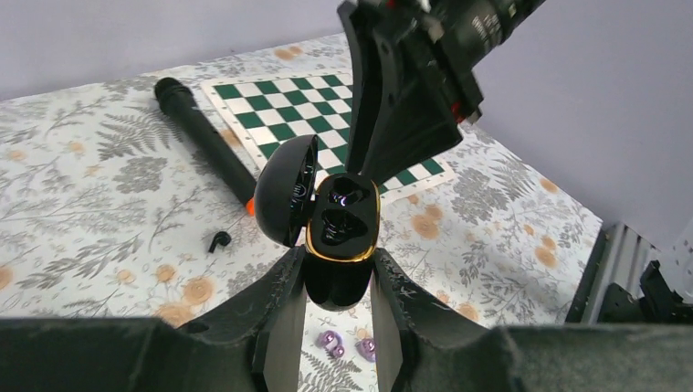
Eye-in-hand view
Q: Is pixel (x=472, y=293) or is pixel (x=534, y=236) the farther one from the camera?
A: pixel (x=534, y=236)
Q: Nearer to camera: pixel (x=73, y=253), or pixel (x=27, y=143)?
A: pixel (x=73, y=253)
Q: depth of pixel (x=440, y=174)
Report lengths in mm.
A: 693
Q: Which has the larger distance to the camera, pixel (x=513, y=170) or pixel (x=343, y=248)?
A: pixel (x=513, y=170)
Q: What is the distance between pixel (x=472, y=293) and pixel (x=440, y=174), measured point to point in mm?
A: 233
